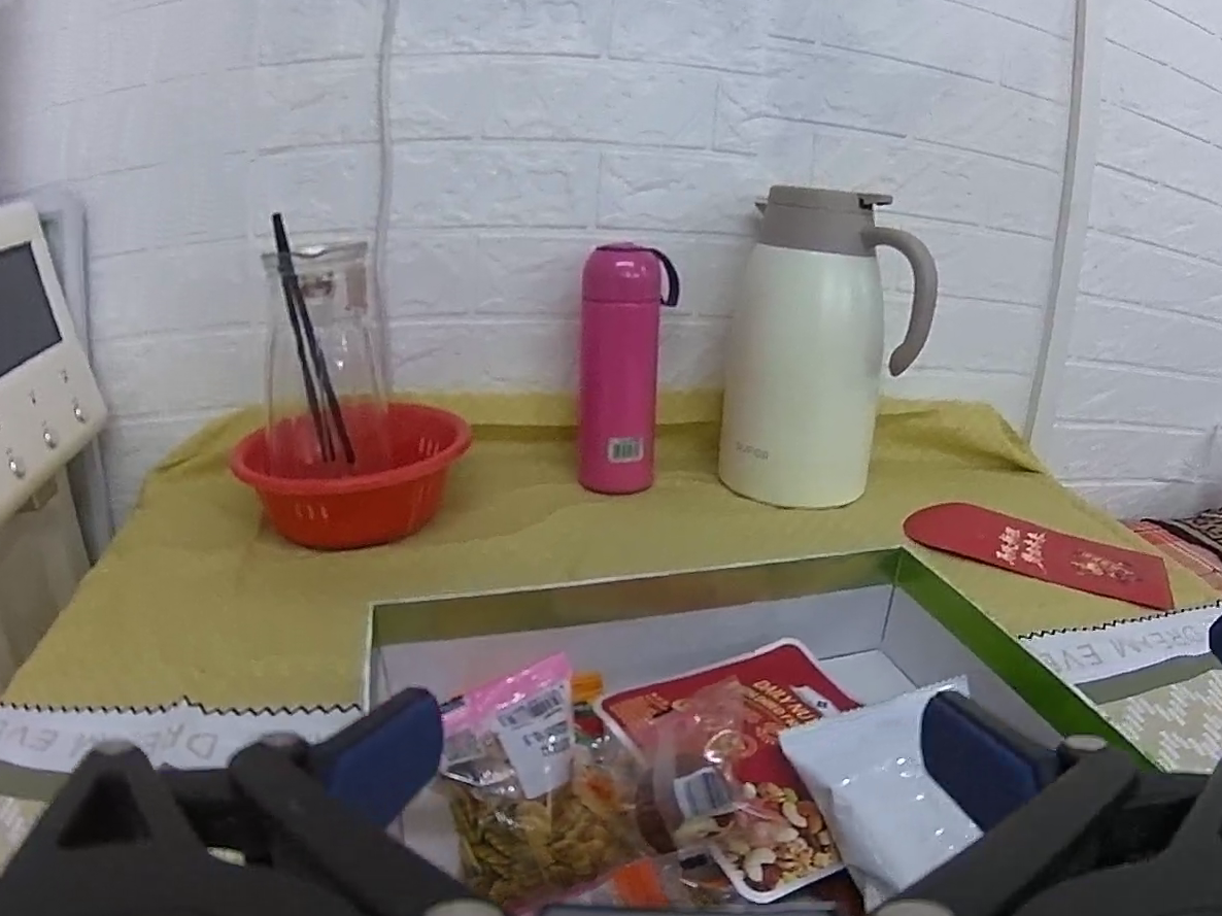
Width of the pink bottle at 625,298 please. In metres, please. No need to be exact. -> 0.06 metres
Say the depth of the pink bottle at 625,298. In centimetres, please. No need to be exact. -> 57 centimetres
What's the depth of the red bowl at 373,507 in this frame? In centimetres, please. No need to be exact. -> 49 centimetres
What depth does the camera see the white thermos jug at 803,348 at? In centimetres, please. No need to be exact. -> 59 centimetres
